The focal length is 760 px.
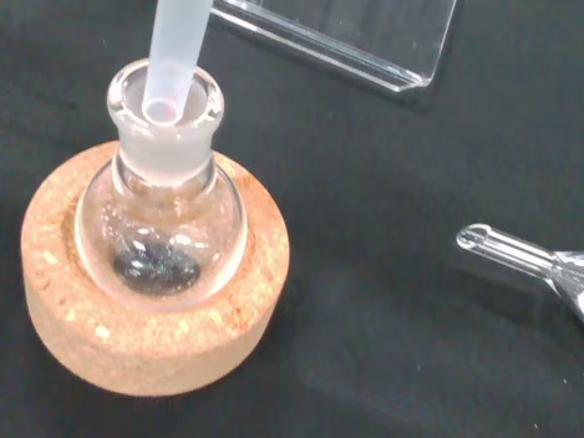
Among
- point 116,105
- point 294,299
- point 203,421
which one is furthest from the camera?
point 294,299

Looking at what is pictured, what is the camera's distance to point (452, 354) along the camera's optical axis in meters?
0.267

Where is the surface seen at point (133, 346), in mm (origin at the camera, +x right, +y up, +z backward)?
(-43, -35, -211)

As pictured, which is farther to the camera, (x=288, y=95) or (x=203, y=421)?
(x=288, y=95)

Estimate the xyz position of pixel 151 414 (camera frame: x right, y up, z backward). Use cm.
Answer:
(-4.2, -5.8, -23.1)

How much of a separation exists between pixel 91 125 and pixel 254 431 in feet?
0.426

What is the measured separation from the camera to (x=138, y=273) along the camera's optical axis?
21.9 cm

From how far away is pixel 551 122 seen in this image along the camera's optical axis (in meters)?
0.354

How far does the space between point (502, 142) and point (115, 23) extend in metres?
0.175

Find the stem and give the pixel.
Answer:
[173, 65]

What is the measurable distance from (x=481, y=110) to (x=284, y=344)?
15.9cm

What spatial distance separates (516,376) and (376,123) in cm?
12.1

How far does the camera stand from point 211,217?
218 millimetres

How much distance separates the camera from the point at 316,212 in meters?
0.290

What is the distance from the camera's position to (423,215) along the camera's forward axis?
302 millimetres

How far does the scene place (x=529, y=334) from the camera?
280mm

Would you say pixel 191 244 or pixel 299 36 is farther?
pixel 299 36

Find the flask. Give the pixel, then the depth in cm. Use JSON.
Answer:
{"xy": [161, 208], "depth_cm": 20.9}

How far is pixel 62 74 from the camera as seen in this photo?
30.0 centimetres
